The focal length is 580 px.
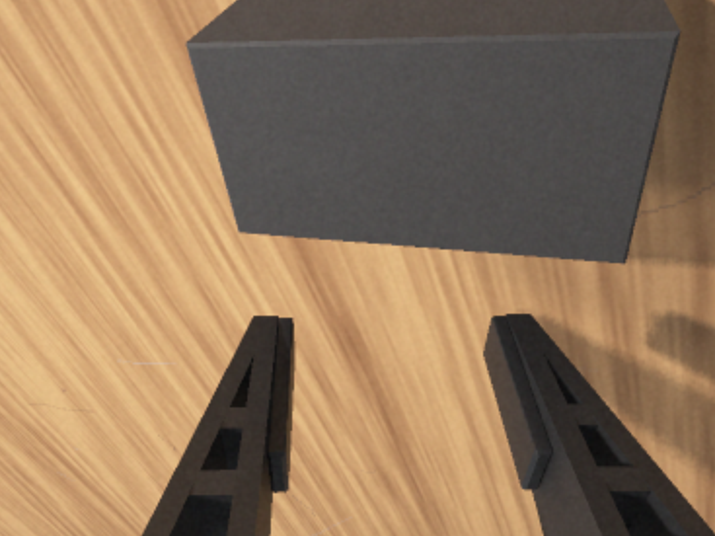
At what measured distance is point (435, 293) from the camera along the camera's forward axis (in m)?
0.13

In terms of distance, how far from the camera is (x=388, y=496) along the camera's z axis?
0.19 m

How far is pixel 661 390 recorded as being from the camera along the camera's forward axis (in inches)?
5.12

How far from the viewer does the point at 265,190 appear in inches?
3.12

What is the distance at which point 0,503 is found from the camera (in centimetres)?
30.1

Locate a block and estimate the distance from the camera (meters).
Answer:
(443,104), 0.065 meters

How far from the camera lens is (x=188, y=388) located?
0.585 feet

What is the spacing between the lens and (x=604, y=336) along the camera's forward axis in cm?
12.3

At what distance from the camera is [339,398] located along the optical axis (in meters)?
0.16
